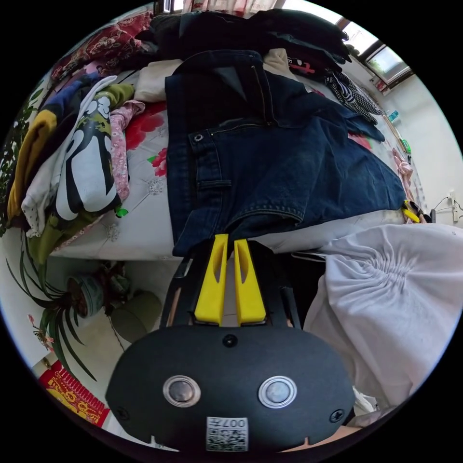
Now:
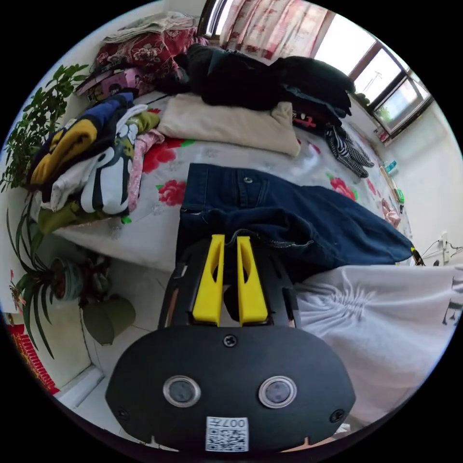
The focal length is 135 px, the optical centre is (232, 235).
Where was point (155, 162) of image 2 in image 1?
[139, 134]
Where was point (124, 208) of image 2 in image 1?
[113, 198]
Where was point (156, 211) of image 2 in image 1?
[156, 190]
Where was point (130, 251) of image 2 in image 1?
[137, 248]
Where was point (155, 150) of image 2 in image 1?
[136, 121]
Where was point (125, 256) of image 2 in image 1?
[132, 255]
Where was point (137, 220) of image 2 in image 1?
[134, 208]
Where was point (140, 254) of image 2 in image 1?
[149, 249]
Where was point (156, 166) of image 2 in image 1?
[142, 138]
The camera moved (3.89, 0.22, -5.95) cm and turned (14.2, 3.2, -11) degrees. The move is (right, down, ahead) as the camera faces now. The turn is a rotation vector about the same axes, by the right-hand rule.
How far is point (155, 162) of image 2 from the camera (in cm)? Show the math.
In image 1: (139, 134)
Lens distortion: too large to triangulate
Estimated depth ~ 29.4 cm
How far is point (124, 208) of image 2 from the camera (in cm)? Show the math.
In image 1: (113, 198)
Lens distortion: too large to triangulate
Estimated depth ~ 19.5 cm
